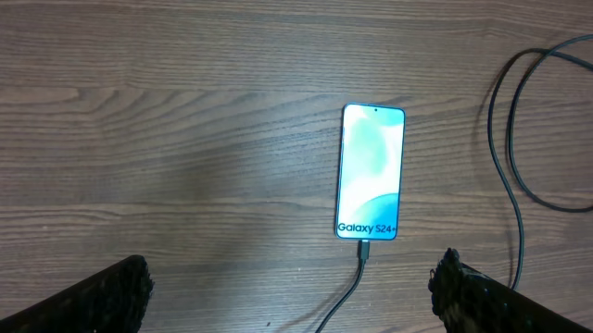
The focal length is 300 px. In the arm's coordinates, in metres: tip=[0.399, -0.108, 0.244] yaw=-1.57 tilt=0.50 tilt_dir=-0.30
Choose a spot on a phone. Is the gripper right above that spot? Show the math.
Phone: at (373, 123)
Going straight down, the gripper lands at: (261, 199)
Gap right in the picture ≈ 0.129 m
Gap up in the picture ≈ 0.089 m
Picture right, in the arm's axes = (cos(yaw), sin(yaw)) = (cos(-1.57), sin(-1.57)) = (0.001, -1.000)
Picture up, in the arm's axes = (-sin(yaw), cos(yaw)) = (1.000, 0.001)
Move = gap right × picture right + gap up × picture up = 0.129 × (0.001, -1.000) + 0.089 × (1.000, 0.001) = (0.089, -0.129) m
Goal = tip + move = (0.399, -0.108) + (0.089, -0.129) = (0.488, -0.237) m
Distance to move = √(0.089² + (-0.129)²) = 0.157 m
Lined up (within 0.02 m)? 0.157 ≥ 0.02, so no
